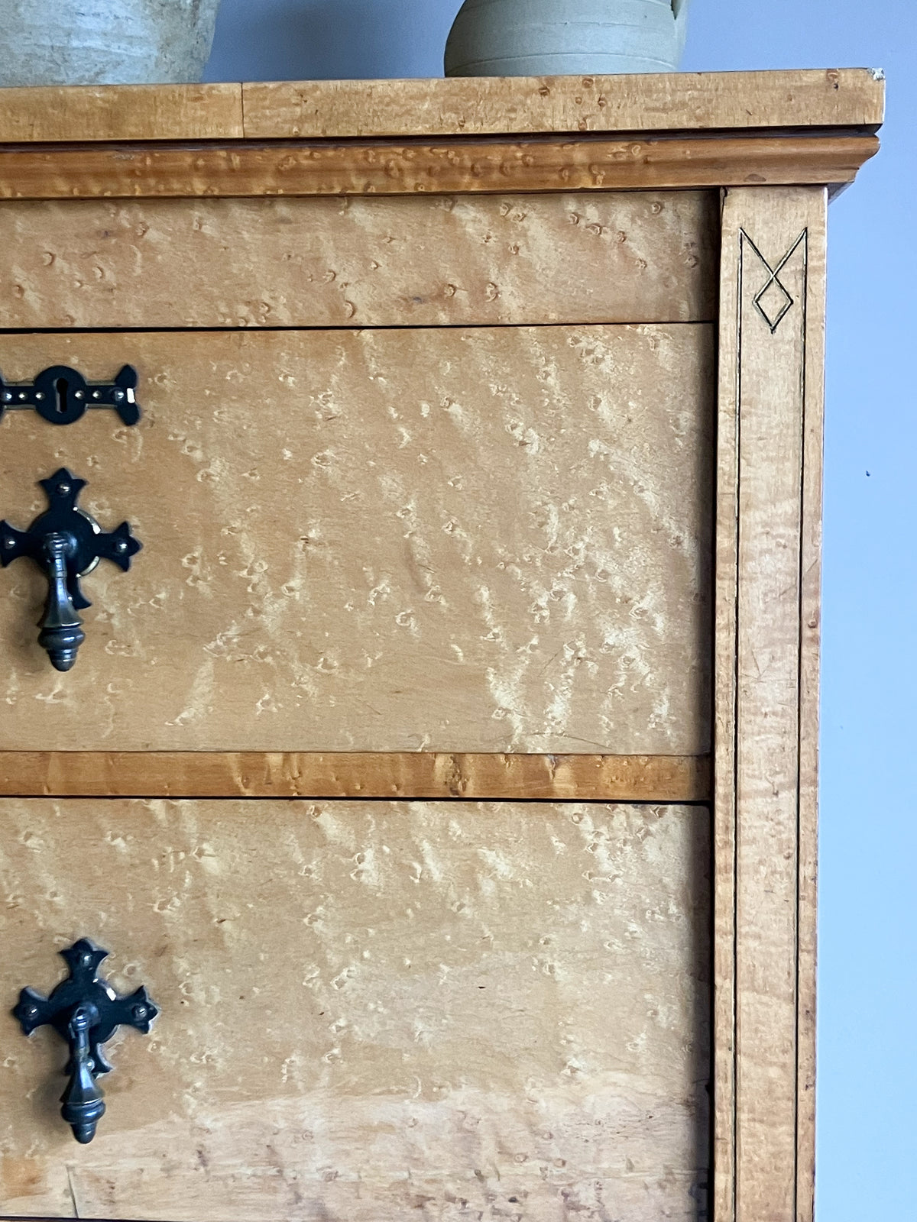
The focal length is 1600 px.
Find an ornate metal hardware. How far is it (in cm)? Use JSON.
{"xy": [83, 1028], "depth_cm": 73.1}
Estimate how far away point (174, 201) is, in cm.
72.1
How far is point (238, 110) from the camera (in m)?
0.692
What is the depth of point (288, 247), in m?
0.723
